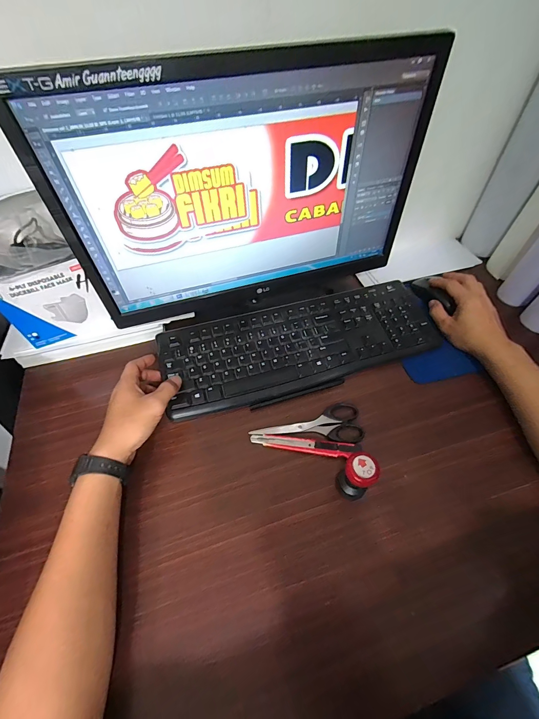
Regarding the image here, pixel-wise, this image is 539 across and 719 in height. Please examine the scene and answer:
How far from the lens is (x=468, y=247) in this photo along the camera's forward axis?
2.182ft

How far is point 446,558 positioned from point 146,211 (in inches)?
20.26

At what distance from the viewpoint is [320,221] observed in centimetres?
41.8

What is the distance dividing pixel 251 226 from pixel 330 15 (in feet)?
2.196

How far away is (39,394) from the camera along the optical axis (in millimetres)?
461

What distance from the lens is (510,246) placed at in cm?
57.2

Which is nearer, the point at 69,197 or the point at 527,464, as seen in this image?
the point at 69,197

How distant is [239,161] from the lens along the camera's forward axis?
0.333 meters

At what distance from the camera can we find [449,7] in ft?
1.739

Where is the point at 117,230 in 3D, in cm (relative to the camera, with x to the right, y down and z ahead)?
(-17.2, -14.6, 34.6)

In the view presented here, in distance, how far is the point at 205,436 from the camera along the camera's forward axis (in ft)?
1.383

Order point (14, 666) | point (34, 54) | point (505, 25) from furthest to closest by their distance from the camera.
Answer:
point (505, 25), point (34, 54), point (14, 666)

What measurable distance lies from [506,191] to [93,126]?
0.655m

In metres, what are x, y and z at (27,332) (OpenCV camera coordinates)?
(-0.339, -0.038, 0.430)

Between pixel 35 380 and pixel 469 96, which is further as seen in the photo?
pixel 469 96

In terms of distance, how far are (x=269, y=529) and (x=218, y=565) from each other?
0.067 metres

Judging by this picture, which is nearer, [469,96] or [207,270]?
[207,270]

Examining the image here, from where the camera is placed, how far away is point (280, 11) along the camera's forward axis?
69.8 centimetres

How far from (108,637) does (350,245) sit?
53.7cm

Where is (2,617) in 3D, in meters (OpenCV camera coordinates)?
(-0.270, 0.260, 0.310)

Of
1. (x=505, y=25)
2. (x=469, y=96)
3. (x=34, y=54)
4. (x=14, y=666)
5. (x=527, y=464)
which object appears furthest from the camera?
(x=469, y=96)

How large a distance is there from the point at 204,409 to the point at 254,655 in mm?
269

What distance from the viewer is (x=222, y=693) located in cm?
28.2
